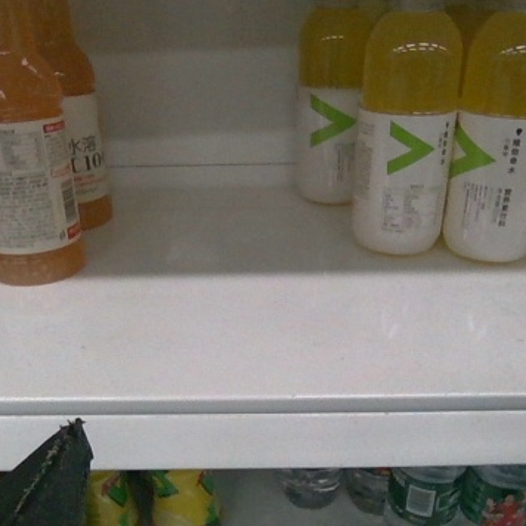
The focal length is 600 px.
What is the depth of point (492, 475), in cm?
48.5
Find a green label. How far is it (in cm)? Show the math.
Position in the image: (426, 504)
Endpoints: (389, 495), (456, 503)
Apparent span = √((456 - 389)² + (503 - 495)²) = 67 px
Real span ≈ 5.7 cm
Distance = focal length × real span / apparent span = 600 × 5.7 / 67 = 51.0 cm
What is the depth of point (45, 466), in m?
0.085
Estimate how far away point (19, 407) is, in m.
0.287
